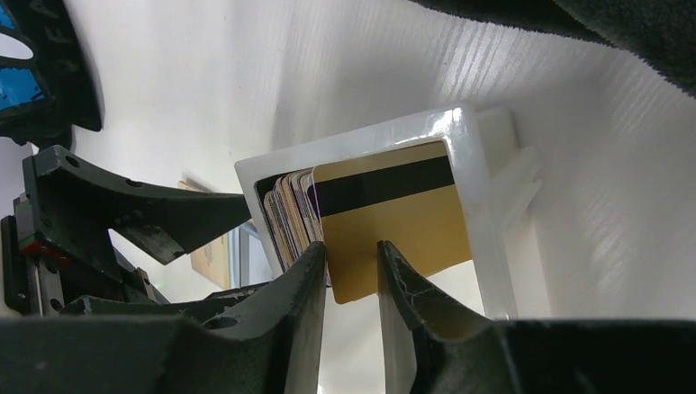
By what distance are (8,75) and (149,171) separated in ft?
0.496

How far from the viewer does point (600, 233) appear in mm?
174

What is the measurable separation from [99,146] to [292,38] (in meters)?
0.340

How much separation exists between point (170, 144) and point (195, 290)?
0.562 feet

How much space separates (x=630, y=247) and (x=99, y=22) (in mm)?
450

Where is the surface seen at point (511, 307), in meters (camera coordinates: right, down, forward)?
(0.056, 0.038, 0.132)

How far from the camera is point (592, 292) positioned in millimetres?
185

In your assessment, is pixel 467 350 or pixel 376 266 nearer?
pixel 467 350

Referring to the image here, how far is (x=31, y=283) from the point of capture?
6.05 inches

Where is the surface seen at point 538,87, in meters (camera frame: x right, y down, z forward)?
(0.084, -0.048, 0.170)

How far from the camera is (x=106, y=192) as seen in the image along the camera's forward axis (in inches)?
8.07

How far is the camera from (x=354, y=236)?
5.46 inches

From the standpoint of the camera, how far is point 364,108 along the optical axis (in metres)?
0.227

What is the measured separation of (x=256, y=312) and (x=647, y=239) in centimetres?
17.1

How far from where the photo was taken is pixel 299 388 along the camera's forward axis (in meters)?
0.076

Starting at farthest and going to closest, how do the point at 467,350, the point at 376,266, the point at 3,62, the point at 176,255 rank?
the point at 3,62
the point at 176,255
the point at 376,266
the point at 467,350

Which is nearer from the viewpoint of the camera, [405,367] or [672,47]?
[405,367]

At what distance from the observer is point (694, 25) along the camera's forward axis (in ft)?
0.286

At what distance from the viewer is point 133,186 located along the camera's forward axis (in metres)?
0.220

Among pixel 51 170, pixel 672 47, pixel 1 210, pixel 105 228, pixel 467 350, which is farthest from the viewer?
pixel 1 210

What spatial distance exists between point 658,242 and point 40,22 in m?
0.512

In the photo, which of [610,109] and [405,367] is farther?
[610,109]

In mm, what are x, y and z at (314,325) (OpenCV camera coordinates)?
(-9, 35, 106)
